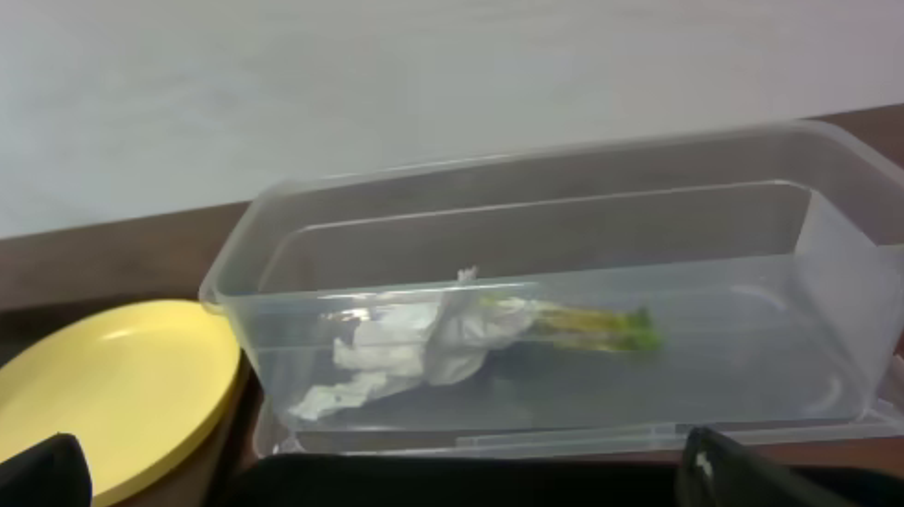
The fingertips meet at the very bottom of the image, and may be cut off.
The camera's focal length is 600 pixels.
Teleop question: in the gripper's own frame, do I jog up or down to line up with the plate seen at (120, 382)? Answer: Down
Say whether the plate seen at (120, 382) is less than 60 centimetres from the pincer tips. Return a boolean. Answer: True
